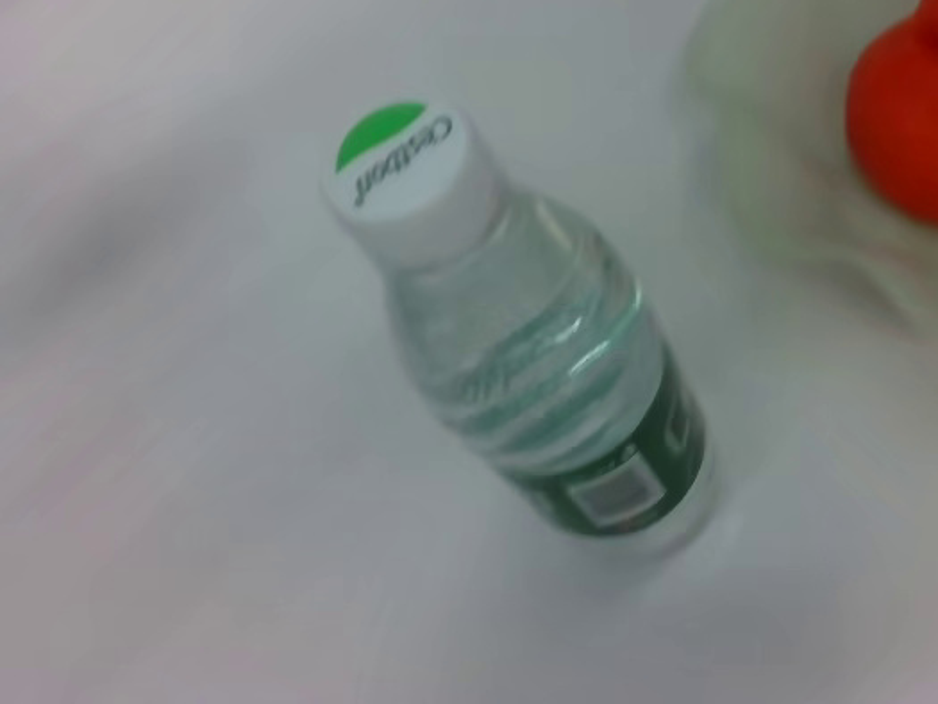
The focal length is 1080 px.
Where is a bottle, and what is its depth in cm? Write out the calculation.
Position in the image: (533, 351)
Edge pixels: (428, 400), (619, 259)
Size in pixels = √((619 - 428)² + (400 - 259)²) = 237 px
True size ≈ 5.5 cm
Distance = focal length · true size / size in pixels = 1080 · 5.5 / 237 = 25.1 cm
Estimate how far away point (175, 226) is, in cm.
47.2
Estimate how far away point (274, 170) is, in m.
0.473
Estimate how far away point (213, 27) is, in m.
0.537
